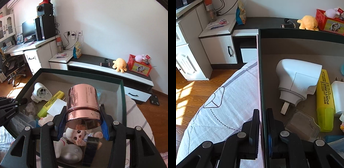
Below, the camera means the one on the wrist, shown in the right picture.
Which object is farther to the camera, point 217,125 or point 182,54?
point 182,54

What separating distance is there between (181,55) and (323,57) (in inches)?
39.26

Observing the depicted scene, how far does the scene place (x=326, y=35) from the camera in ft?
0.55

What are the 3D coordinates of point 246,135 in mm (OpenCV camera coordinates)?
(-10, 37, 76)

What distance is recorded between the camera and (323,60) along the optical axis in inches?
7.67

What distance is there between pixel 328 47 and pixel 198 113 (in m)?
0.26

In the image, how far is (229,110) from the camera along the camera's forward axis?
0.15 meters

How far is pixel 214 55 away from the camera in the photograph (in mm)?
1000

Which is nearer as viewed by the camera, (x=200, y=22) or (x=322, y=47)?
(x=322, y=47)

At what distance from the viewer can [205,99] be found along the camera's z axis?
965mm

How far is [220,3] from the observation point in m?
0.86

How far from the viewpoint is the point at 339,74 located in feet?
0.57

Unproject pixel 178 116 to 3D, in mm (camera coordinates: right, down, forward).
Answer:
(-793, 317, 849)

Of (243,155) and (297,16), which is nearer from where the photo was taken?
(243,155)

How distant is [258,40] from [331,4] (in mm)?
1264

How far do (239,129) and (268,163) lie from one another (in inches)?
2.84

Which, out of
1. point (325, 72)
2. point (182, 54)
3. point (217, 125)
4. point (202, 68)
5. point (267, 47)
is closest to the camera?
point (217, 125)

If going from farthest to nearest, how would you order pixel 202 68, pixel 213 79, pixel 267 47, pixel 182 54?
pixel 213 79 > pixel 202 68 > pixel 182 54 > pixel 267 47

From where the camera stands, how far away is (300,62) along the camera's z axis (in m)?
0.12

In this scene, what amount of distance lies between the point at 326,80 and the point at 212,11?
114.4 cm

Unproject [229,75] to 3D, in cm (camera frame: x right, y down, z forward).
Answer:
(-30.5, -8.2, 110.7)

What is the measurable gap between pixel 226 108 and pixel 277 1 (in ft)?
3.69

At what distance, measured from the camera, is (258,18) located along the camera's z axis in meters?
1.00
